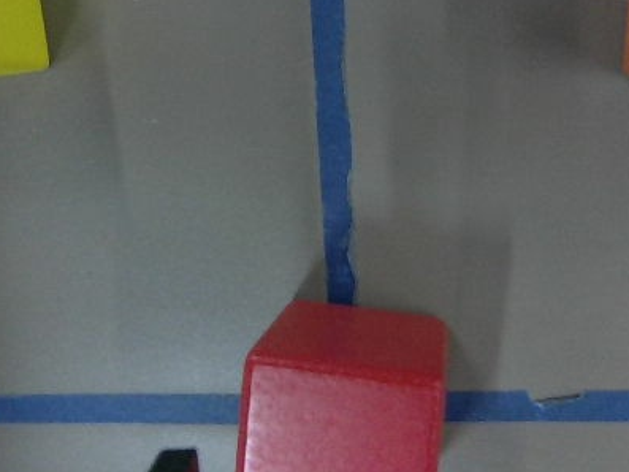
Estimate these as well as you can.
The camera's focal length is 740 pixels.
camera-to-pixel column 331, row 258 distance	22cm
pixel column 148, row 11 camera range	22cm
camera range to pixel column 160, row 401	24cm
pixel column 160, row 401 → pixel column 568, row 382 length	13cm
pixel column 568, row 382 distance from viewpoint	22cm
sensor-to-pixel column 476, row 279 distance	22cm
